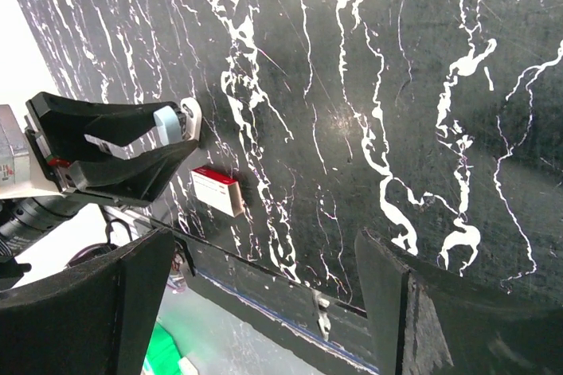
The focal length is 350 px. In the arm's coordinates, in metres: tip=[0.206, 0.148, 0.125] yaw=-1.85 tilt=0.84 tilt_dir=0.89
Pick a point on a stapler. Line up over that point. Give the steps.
Stapler: pixel (169, 123)
Going straight down, the gripper lands at: (394, 152)
Error right in the picture: about -0.210 m
Error up in the picture: about -0.029 m, ignoring height (the point only appears above the landing spot because of the viewpoint)
Picture right, in the arm's axes = (cos(yaw), sin(yaw)) = (cos(-1.85), sin(-1.85)) = (-0.276, -0.961)
Picture up, in the arm's axes = (-sin(yaw), cos(yaw)) = (0.961, -0.276)
Move = error right * picture right + error up * picture up = -0.210 * (-0.276, -0.961) + (-0.029) * (0.961, -0.276) = (0.030, 0.210) m
New position = tip + move = (0.206, 0.148) + (0.030, 0.210) = (0.236, 0.358) m
Length of the move = sqrt(0.030^2 + 0.210^2) = 0.212 m
Lined up before moving (within 0.02 m)? 0.212 >= 0.02, so no
